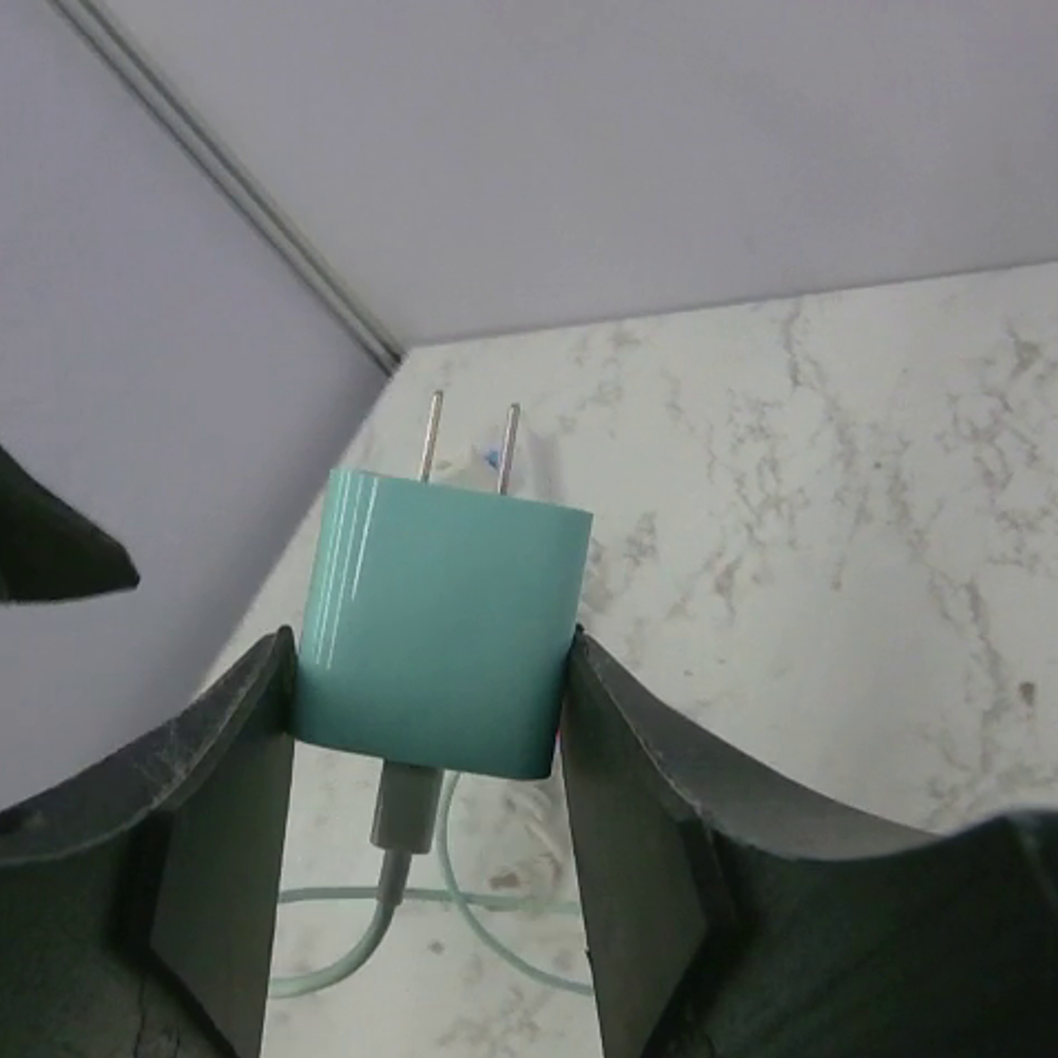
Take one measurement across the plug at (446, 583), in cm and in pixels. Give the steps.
Physical size: about 4.0 cm
Endpoints: (316, 561), (575, 605)
Apparent size = sqrt((575 - 316)^2 + (605 - 561)^2) = 263 px
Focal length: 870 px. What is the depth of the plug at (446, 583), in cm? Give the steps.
Depth = focal length * physical size / apparent size = 870 * 4.0 / 263 = 13.2 cm
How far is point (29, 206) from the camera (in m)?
0.792
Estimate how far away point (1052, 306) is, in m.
0.556
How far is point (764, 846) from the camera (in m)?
0.061
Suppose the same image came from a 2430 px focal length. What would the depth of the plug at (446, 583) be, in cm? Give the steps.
Depth = focal length * physical size / apparent size = 2430 * 4.0 / 263 = 37.0 cm
